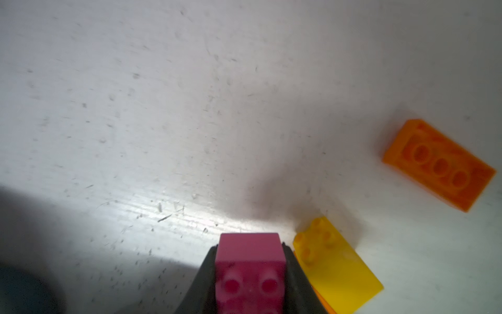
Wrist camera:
**Question:** To keep the orange brick at 440,165 from colliding with the loose yellow brick at 334,266, which sideways direction in the image should it not be moved, right or left?
**Answer:** left

**Question:** Suppose a calibration error shifted a marker from the orange brick at 440,165 to the pink brick at 248,269. In which direction is the shift, left or right?
**Answer:** left

**Question:** In a camera coordinate system whose z axis points into the scene, would the pink brick at 248,269 sit at a higher z than the orange brick at 440,165?
**Answer:** no

